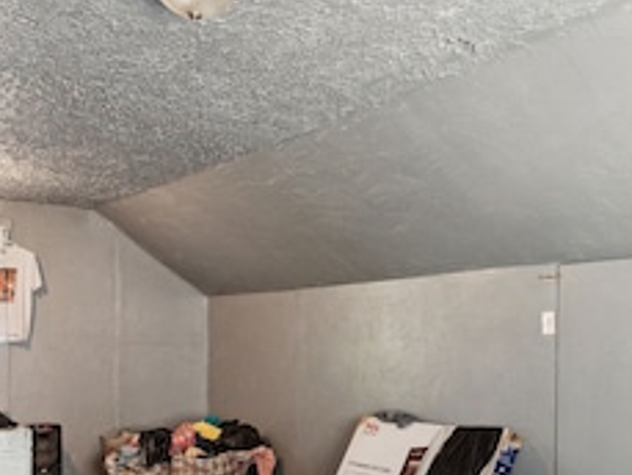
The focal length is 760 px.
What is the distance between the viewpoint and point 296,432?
5715mm

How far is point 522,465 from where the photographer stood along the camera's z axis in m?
4.18

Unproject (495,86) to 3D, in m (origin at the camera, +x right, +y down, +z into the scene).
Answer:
(0.76, -0.60, 3.21)

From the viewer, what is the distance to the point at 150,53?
3125mm

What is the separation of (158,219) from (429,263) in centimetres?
217

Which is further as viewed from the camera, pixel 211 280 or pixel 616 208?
pixel 211 280

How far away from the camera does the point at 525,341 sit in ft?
14.2

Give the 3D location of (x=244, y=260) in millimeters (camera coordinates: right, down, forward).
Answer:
(-491, 210, 5889)

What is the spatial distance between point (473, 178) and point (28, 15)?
6.72ft

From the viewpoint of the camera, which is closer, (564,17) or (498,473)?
(564,17)

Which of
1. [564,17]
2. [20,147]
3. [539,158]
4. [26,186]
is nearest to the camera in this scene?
[564,17]

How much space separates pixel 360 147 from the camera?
3979mm

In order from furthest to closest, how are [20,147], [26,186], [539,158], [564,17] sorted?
1. [26,186]
2. [20,147]
3. [539,158]
4. [564,17]

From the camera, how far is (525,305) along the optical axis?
4366mm

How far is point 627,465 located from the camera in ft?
12.1

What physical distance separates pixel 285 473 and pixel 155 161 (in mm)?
2503

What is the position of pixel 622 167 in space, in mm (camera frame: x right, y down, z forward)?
(1386, -310, 3360)

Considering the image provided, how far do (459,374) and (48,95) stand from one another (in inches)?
106

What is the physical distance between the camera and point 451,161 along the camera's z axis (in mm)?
3807

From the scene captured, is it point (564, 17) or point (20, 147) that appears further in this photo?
point (20, 147)

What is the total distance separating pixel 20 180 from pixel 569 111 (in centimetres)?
371

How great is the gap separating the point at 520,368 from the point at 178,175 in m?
2.45

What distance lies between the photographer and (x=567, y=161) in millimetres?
3474
